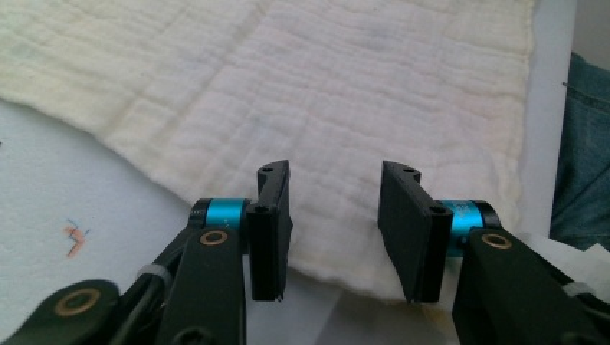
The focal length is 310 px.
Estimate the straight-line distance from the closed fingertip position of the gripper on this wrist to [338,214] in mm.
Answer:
9

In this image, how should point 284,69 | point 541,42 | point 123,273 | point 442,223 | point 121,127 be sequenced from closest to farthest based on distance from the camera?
point 442,223 < point 123,273 < point 121,127 < point 284,69 < point 541,42

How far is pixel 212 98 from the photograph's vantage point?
0.138 meters

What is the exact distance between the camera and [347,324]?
98 mm

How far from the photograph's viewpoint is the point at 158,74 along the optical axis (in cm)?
14.3

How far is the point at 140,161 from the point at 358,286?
0.306 feet

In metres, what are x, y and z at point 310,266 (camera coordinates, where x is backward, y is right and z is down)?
(-0.106, 0.002, 0.032)

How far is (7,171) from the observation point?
0.377 ft

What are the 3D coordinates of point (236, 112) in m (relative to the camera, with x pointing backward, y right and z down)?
(-0.135, -0.030, -0.026)

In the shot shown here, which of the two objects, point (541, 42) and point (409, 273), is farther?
point (541, 42)

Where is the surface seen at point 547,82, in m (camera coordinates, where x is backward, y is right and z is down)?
(-0.159, 0.124, -0.046)

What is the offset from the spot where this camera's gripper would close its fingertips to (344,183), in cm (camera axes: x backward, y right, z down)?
(-0.9, 0.6, -0.3)

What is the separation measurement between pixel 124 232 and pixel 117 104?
5.9cm

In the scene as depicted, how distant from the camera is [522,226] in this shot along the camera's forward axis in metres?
0.119

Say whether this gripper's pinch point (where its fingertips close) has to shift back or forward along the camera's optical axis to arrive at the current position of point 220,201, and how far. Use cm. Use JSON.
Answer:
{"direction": "back", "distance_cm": 3.1}

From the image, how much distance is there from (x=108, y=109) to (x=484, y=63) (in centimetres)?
18.2

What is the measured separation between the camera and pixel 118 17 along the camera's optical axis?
0.525ft

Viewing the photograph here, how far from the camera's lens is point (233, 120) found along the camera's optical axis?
133mm

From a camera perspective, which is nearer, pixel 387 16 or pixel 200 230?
pixel 200 230

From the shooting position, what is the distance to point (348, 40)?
0.534ft

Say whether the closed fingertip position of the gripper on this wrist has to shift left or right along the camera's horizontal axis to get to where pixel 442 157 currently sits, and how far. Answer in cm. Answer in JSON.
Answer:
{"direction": "right", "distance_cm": 4.8}

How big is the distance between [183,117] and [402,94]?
9.9 centimetres

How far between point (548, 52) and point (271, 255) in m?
0.192

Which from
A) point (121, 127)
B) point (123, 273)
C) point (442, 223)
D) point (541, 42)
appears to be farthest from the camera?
point (541, 42)

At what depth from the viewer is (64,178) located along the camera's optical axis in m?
0.115

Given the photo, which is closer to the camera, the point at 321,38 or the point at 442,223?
the point at 442,223

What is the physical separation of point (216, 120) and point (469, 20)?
0.155 metres
